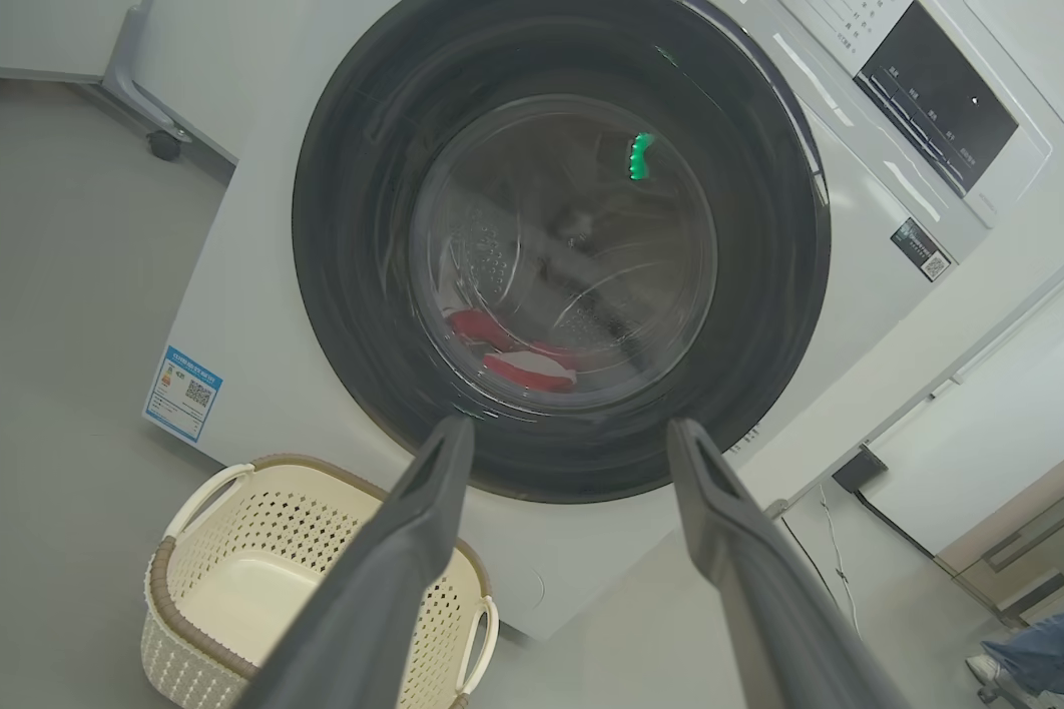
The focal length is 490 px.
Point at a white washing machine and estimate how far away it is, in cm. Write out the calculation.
Location: (598, 211)
Opposite edges: (288, 70), (836, 379)
Apparent size = √((836 − 288)² + (379 − 70)²) = 629 px
True size ≈ 57.3 cm
Depth = focal length × true size ÷ apparent size = 490 × 57.3 ÷ 629 = 44.6 cm
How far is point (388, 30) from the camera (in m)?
0.36
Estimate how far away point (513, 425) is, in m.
0.50
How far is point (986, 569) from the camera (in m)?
3.49
